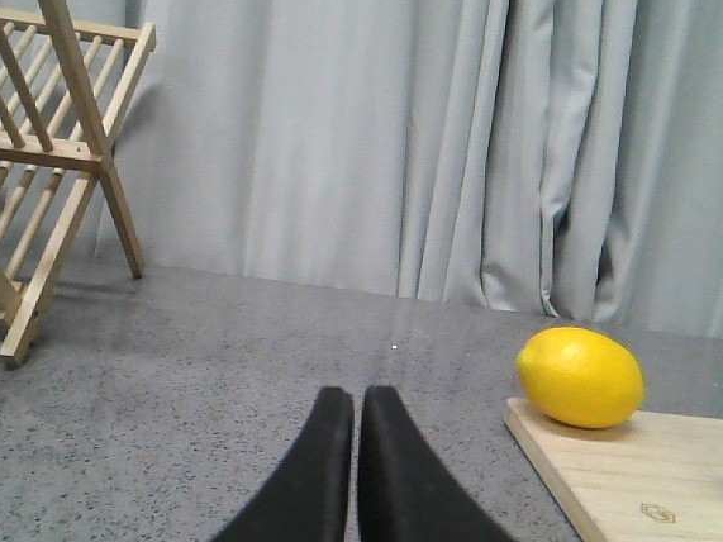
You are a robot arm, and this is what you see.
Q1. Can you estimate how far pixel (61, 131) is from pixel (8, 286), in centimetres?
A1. Close to 25.9 cm.

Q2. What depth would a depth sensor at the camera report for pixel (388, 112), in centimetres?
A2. The depth is 74.1 cm.

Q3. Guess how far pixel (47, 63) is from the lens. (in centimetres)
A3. I'd say 66.9 cm.

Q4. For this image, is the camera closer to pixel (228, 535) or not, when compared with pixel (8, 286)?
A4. yes

